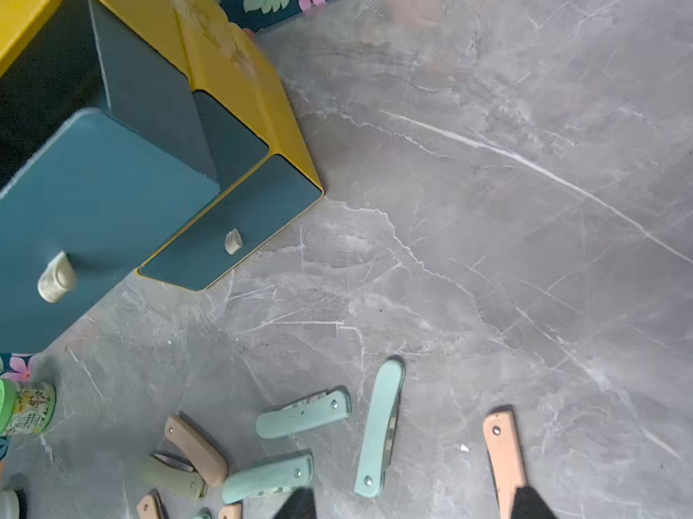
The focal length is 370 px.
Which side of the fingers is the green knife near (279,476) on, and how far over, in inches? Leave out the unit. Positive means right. -4.2
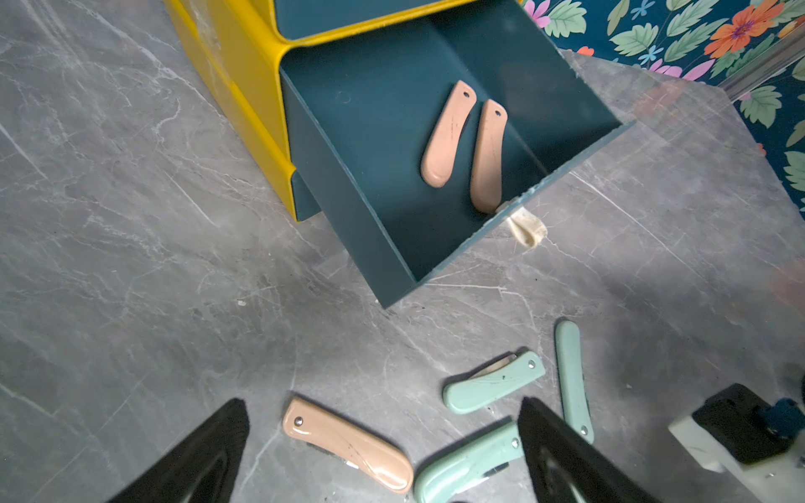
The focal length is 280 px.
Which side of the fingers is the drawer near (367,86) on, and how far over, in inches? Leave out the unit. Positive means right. -0.6
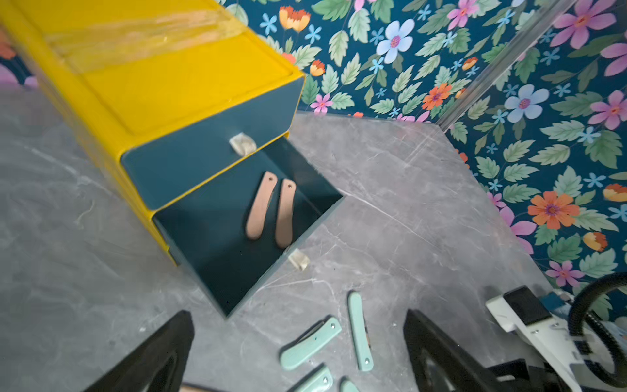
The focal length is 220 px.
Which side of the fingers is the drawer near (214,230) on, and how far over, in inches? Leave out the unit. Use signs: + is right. -4.3
